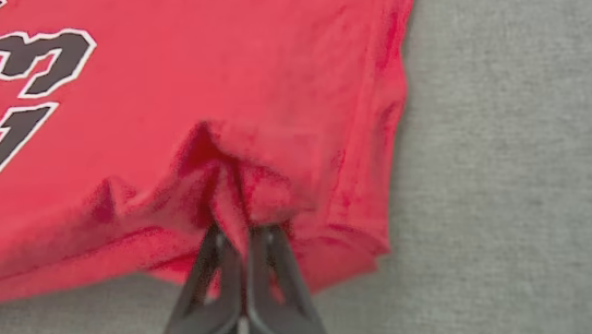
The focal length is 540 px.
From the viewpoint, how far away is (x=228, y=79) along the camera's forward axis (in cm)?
21.4

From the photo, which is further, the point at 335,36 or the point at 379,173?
the point at 335,36

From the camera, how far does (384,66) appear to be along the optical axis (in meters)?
0.208

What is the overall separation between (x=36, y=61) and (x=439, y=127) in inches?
7.41

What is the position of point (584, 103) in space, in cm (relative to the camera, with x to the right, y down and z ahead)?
(9.6, -2.1, 19.0)

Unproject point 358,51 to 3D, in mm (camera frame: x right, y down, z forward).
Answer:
(23, -45, 214)

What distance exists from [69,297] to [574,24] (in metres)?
0.209

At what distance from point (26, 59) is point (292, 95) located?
14.3cm

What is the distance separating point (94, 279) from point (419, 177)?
109mm

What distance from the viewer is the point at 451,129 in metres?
0.191

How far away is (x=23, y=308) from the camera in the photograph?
6.83 inches

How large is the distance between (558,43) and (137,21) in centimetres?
18.2

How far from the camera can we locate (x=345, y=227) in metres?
0.163

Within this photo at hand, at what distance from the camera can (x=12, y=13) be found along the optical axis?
0.286 meters

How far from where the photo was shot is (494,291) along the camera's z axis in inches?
6.13

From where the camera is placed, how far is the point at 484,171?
0.179 meters

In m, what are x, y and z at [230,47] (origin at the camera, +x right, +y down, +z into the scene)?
(-0.028, -0.051, 0.229)

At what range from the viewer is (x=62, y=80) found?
0.779 ft

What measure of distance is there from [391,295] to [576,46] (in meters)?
0.119
